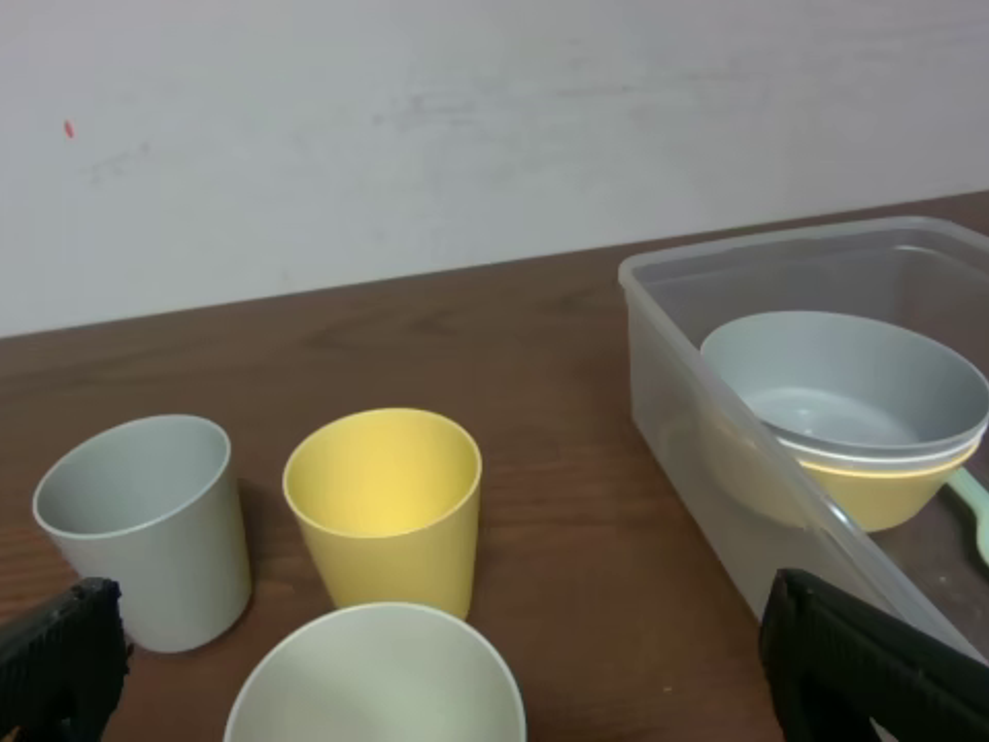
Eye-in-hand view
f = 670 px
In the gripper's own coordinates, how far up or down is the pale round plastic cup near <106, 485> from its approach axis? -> down by 10.2 cm
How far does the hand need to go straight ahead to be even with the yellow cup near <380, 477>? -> about 17.8 cm
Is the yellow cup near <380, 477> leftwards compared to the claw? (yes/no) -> yes
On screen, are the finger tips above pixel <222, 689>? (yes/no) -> yes
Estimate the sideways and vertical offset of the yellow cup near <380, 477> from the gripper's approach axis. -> left by 2.2 cm and down by 10.2 cm
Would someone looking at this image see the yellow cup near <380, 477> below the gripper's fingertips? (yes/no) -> no
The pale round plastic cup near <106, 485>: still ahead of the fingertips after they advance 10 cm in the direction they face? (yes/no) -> yes
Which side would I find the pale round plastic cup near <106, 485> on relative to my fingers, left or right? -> left
